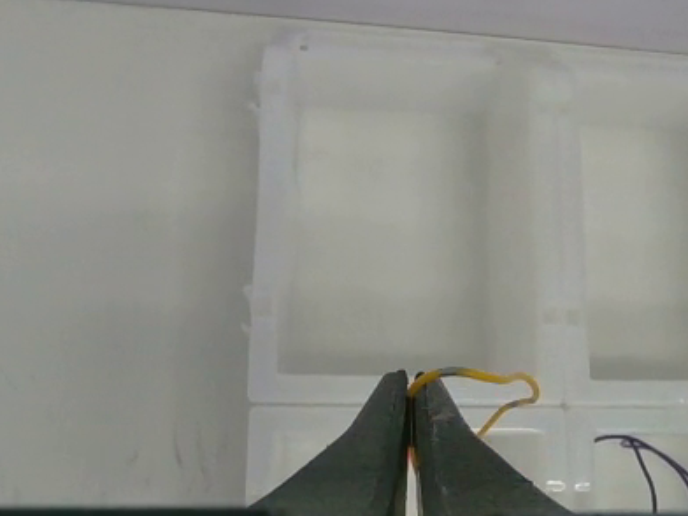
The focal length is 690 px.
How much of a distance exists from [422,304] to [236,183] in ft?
0.364

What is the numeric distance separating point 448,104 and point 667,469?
0.216 m

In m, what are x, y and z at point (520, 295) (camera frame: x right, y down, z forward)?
(0.075, 0.016, 0.288)

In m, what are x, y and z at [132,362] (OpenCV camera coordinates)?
(-0.098, 0.049, 0.332)

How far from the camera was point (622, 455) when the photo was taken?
32.1 cm

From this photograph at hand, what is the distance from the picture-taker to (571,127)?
290 millimetres

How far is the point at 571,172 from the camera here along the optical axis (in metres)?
0.284

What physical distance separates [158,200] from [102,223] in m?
0.028

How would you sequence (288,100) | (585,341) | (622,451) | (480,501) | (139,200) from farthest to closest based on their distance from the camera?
1. (139,200)
2. (622,451)
3. (288,100)
4. (585,341)
5. (480,501)

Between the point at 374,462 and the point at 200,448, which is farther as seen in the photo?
the point at 200,448

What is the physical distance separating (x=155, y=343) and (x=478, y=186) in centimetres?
17.8

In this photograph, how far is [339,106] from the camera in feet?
1.202

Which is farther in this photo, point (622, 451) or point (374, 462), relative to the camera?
point (622, 451)

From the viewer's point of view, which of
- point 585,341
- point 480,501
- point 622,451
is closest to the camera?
point 480,501

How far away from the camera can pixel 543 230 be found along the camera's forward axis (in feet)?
0.909

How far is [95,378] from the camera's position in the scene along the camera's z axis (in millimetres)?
330

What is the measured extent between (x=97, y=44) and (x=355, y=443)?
328 millimetres

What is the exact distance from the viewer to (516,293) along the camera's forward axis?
291 millimetres

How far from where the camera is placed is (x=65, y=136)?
35.9 centimetres

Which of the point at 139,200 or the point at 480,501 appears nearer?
the point at 480,501

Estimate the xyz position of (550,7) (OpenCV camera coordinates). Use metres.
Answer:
(0.106, -0.128, 0.352)

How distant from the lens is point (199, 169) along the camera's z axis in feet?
1.170

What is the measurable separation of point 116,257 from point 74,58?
106 millimetres
